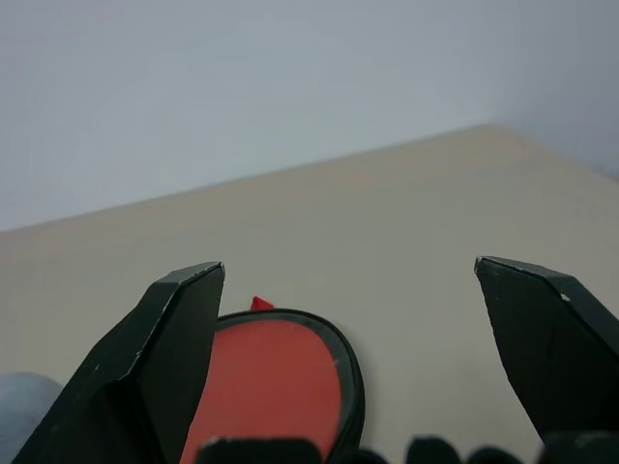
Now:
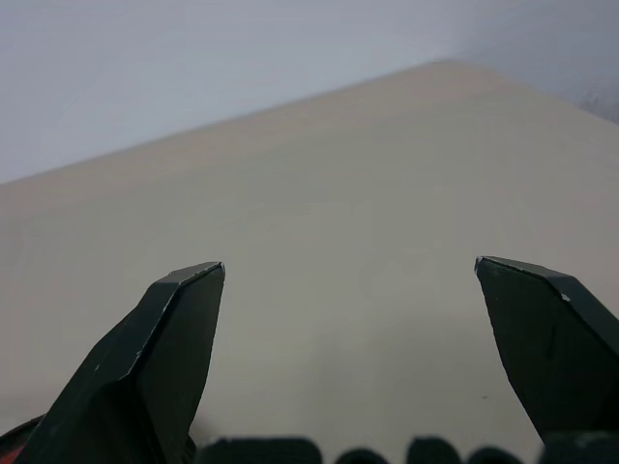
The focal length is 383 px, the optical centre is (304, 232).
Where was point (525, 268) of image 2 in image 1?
on the gripper
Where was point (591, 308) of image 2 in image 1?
on the gripper
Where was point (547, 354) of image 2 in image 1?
on the gripper
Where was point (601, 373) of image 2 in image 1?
on the gripper
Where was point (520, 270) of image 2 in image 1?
on the gripper
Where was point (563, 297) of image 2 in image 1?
on the gripper
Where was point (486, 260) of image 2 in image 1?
on the gripper
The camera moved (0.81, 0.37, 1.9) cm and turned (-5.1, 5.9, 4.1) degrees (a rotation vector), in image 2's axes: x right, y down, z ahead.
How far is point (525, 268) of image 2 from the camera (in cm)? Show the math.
In image 1: it moves with the camera, so can't triangulate
Depth by eye ≈ 8.3 cm
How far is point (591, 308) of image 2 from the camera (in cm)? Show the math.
In image 1: it moves with the camera, so can't triangulate
Depth by eye ≈ 6.7 cm
